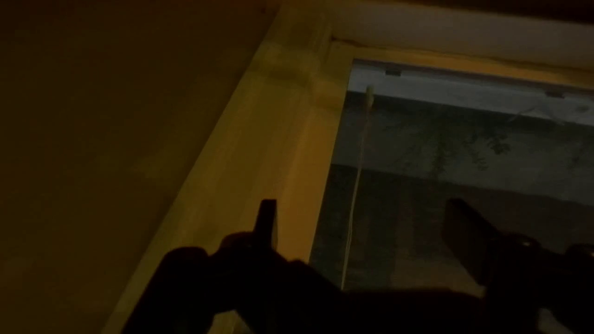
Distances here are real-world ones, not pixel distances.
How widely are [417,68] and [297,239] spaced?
45.2 centimetres

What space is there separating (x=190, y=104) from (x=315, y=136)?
191 mm

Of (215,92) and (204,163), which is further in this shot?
(215,92)

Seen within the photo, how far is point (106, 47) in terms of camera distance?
23.19 inches

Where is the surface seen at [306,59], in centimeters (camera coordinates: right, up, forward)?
(1.3, 18.0, 55.8)

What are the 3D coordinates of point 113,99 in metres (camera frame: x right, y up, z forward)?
(-0.275, 0.104, 0.504)

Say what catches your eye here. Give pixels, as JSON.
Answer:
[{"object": "thin pull cord", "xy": [353, 200]}, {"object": "small pale tassel", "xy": [370, 94]}]

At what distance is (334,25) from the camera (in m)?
0.674

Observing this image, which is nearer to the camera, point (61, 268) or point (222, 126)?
point (61, 268)

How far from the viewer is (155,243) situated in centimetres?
33.0

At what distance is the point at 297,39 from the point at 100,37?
351 millimetres

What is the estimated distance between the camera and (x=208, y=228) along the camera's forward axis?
1.139 feet

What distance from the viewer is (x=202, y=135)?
464mm

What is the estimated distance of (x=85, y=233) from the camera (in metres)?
0.364

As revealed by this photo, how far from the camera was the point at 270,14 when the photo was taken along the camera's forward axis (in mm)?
686

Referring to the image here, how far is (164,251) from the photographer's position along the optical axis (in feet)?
1.068

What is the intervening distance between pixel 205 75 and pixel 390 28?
362 mm

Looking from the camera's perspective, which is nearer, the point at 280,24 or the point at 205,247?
the point at 205,247
